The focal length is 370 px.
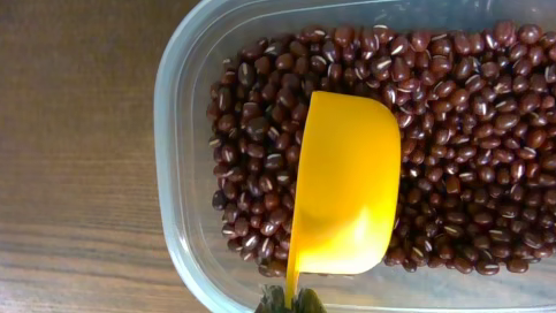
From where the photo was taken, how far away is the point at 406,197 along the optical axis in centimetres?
14.4

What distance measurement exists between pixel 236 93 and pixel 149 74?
0.233 feet

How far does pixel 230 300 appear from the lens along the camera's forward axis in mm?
126

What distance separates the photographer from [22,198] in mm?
225

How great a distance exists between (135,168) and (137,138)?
0.65 inches

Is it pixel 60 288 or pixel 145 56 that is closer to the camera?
pixel 145 56

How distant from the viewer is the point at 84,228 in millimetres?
218

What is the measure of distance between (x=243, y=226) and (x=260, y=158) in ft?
0.092

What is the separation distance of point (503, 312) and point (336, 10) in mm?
168

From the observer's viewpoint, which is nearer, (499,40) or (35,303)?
(499,40)

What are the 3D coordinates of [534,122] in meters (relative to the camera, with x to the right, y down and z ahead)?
(0.095, -0.013, 0.133)

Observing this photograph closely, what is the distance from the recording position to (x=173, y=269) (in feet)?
0.686

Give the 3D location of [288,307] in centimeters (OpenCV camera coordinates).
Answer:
(0.2, 3.3, 8.1)

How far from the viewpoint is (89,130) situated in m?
0.213

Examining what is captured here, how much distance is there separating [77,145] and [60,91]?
0.031 m

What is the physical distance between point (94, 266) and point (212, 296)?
12.7 centimetres

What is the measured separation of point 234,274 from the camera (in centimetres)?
20.0

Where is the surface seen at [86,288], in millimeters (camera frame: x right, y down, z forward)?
(-112, 77, 221)

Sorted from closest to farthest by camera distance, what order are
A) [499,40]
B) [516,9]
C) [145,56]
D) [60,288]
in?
[499,40] → [516,9] → [145,56] → [60,288]

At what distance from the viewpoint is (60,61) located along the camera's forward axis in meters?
0.214

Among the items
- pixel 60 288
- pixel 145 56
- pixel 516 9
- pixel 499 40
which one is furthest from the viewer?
pixel 60 288

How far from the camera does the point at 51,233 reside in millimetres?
223
